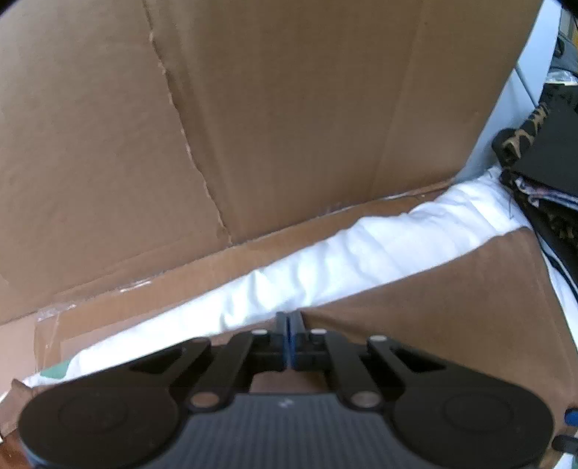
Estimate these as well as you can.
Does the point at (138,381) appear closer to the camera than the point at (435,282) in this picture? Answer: Yes.
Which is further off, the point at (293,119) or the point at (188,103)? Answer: The point at (293,119).
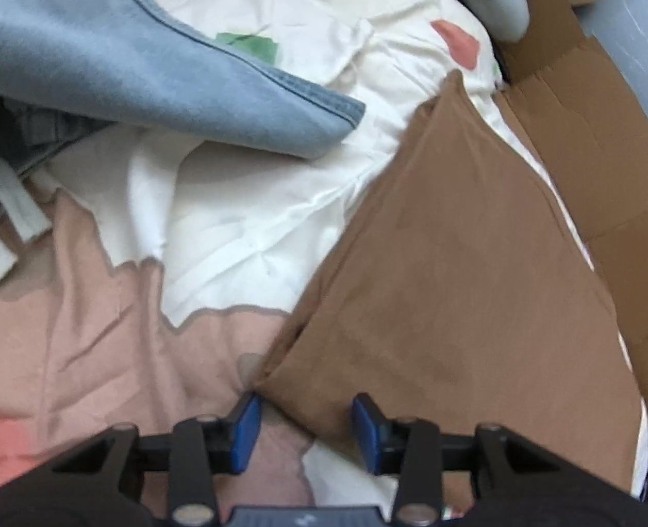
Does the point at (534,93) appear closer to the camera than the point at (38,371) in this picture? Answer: No.
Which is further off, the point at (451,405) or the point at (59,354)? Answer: The point at (451,405).
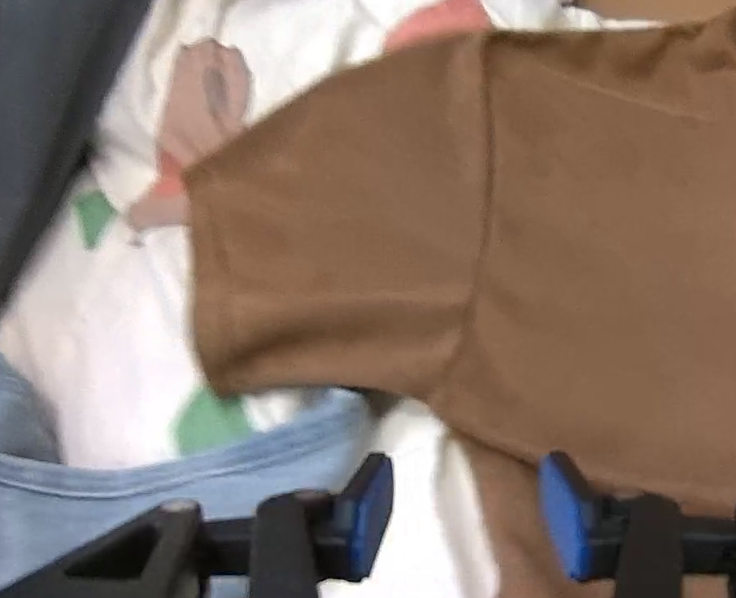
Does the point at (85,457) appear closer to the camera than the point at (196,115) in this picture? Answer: Yes.
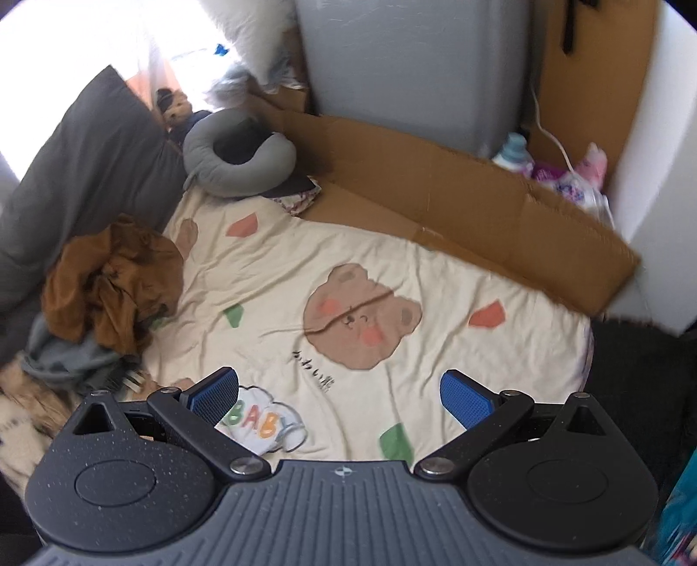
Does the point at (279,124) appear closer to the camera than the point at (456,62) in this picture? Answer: No.
